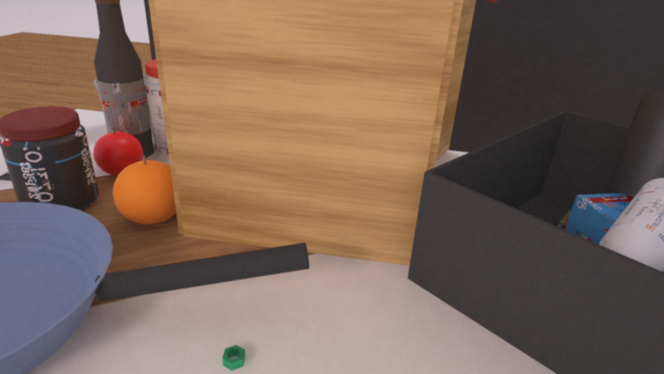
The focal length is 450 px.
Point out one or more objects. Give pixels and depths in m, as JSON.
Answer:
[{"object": "nut", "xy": [233, 362], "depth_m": 0.344}, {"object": "bottle", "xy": [121, 78], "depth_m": 0.611}, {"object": "jar", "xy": [48, 156], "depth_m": 0.483}]

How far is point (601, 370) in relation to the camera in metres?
0.332

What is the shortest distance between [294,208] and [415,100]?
163mm

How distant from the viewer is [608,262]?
30.5 cm

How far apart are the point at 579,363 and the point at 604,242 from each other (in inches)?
3.81

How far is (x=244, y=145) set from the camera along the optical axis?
43.8 cm

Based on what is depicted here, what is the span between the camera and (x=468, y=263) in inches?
15.49

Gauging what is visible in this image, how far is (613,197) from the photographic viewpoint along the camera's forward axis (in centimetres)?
45.2

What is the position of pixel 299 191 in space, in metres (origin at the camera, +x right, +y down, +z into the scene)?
(-0.033, 0.005, 0.453)

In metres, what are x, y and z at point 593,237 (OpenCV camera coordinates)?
(0.252, 0.048, 0.435)

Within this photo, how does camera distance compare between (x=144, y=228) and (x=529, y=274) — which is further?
(x=144, y=228)

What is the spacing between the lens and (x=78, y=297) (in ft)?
1.322

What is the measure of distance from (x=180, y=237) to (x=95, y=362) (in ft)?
0.557

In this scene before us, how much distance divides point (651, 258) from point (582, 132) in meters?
0.278

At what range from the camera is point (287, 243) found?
1.589ft

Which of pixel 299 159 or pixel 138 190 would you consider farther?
pixel 138 190

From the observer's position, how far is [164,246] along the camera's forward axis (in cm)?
48.2

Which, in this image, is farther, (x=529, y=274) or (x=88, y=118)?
(x=88, y=118)
